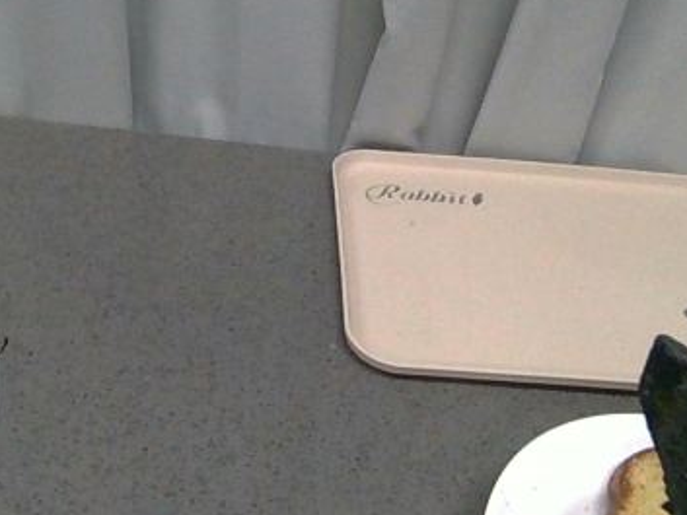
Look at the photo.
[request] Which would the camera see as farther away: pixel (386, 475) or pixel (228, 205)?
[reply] pixel (228, 205)
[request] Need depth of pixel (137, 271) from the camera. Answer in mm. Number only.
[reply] 541
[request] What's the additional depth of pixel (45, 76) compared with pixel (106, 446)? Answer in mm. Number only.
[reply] 262
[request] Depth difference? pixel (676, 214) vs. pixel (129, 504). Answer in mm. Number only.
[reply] 313
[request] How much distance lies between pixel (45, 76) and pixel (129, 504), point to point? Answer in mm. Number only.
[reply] 441
